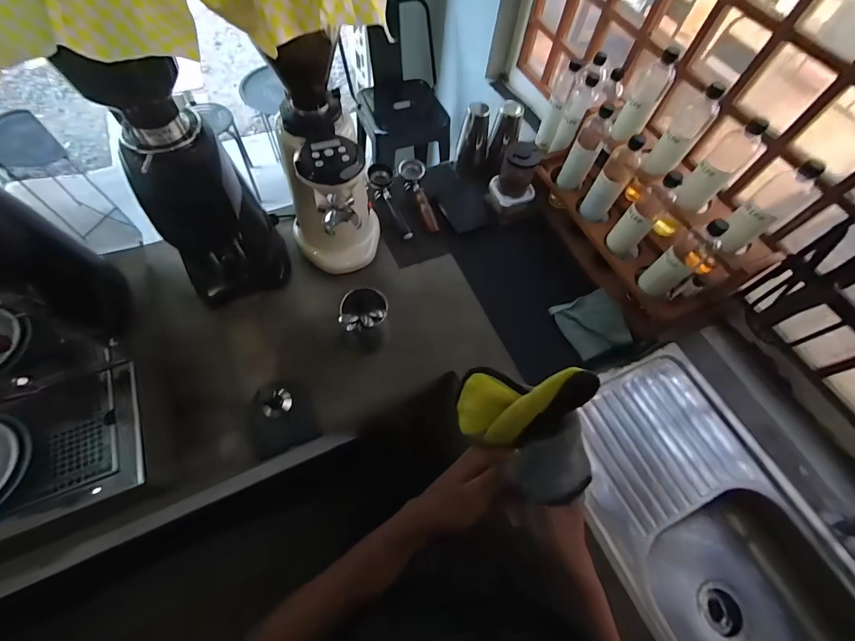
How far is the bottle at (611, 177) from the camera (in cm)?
86.1
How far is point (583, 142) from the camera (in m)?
0.88
